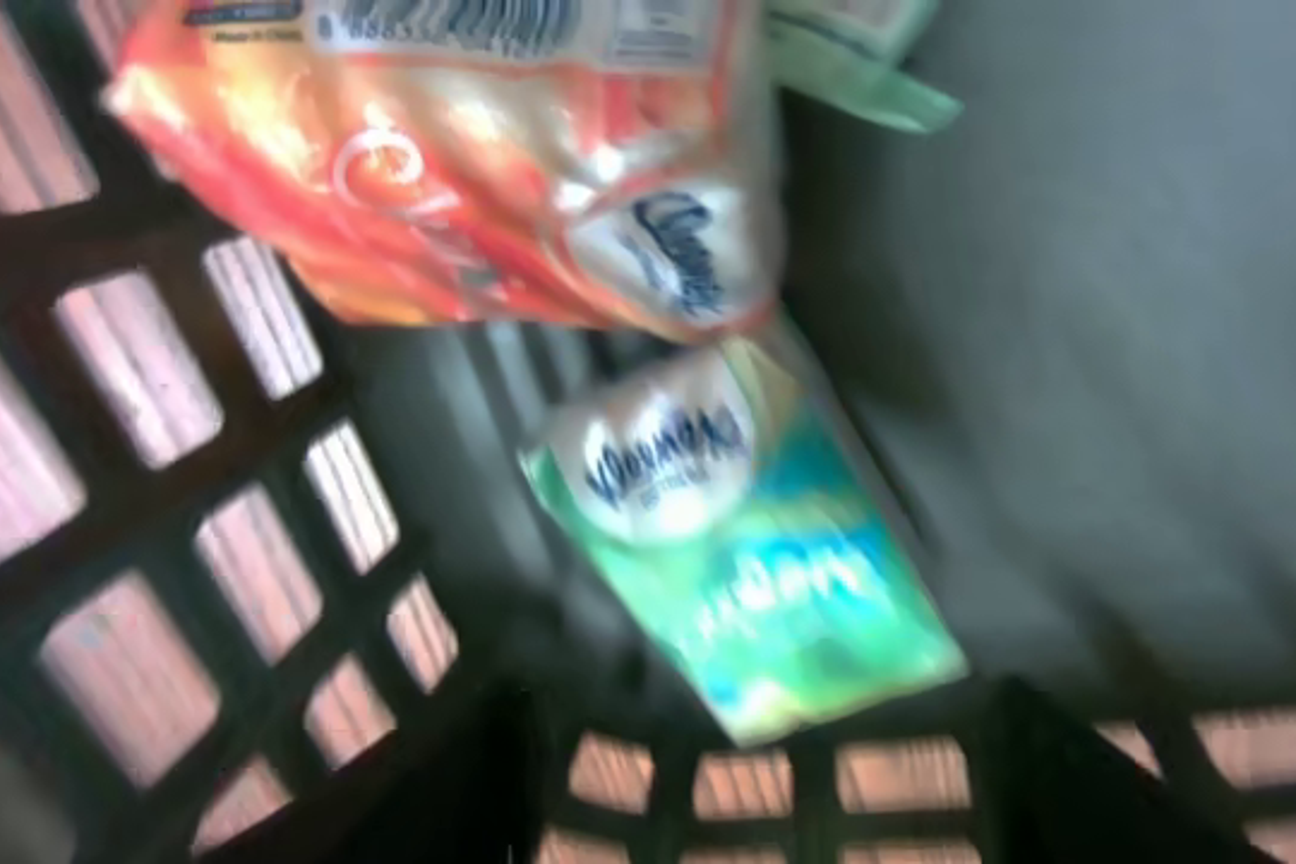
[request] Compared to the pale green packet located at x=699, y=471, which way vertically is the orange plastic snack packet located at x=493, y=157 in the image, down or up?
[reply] up
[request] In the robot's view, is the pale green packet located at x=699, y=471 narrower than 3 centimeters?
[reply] no
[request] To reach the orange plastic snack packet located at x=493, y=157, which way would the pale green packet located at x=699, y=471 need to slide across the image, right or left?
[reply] left
